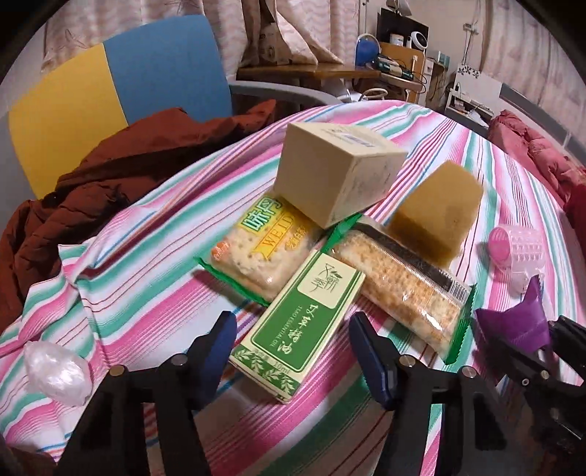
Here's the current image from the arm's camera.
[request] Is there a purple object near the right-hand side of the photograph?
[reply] Yes, there is a purple object near the right-hand side.
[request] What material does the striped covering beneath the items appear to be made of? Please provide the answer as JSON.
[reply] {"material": "fabric"}
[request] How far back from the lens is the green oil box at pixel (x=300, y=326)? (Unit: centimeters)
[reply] Around 9.2 cm.
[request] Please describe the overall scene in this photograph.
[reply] Several small packaged items, including a green box and a cream box, rest on a surface covered with a striped cloth. Black gripper fingers extend from the bottom of the view towards the items. Chairs, patterned curtains and a cluttered desk are visible in the background.
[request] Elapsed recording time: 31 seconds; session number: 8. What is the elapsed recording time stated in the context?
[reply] 31 seconds
